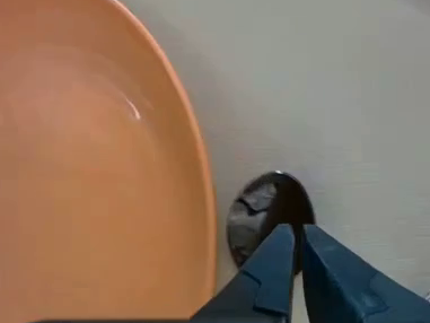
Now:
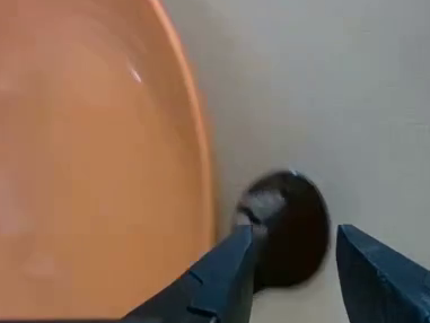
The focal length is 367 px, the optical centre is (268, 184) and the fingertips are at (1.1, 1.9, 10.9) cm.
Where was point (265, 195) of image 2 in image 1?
[259, 191]
